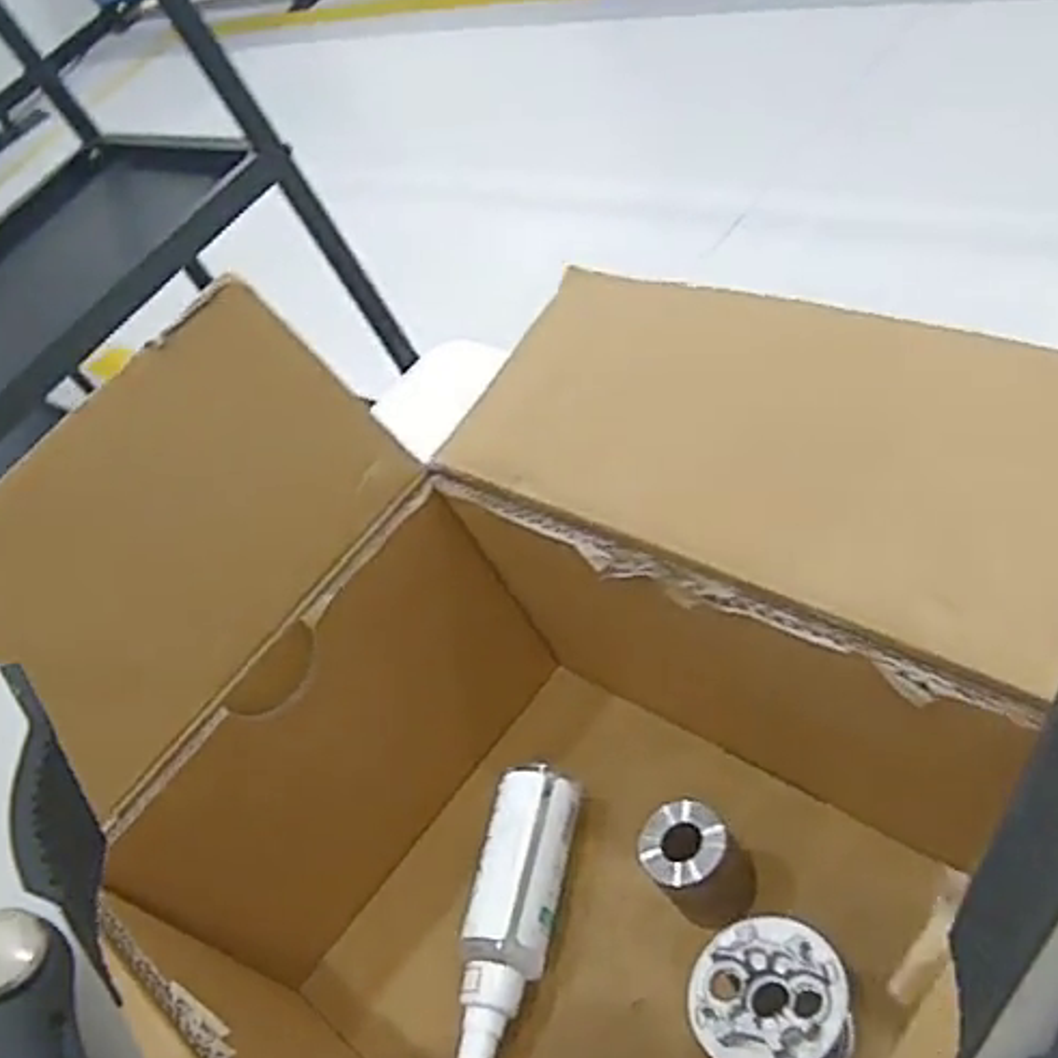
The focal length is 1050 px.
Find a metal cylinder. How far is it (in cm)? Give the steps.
Location: (766, 998)
Edges: (688, 1005), (852, 1005)
Size in the image = 852 - 688 = 164 px
Actual size ≈ 5.8 cm
Depth = focal length · actual size / size in the image = 1050 · 5.8 / 164 = 37.1 cm
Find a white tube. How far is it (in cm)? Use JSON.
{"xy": [535, 809], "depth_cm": 47.0}
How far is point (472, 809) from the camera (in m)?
0.530
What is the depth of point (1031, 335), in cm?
145.0
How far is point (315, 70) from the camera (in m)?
3.176
